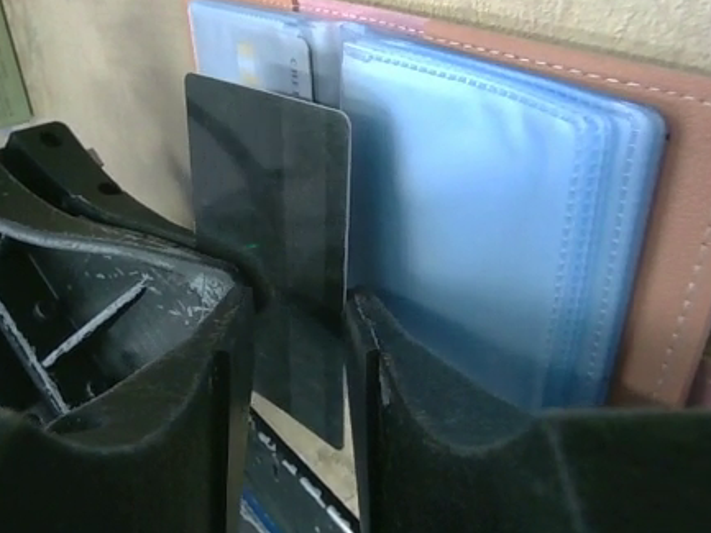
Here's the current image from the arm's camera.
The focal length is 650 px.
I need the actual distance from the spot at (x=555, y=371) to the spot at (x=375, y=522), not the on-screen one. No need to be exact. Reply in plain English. It's about 0.04 metres.
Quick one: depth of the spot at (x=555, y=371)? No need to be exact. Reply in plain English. Its depth is about 0.11 metres.
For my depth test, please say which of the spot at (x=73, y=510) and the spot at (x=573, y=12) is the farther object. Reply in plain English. The spot at (x=573, y=12) is more distant.
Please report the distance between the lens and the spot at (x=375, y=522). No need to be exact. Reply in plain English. Close to 0.09 metres.
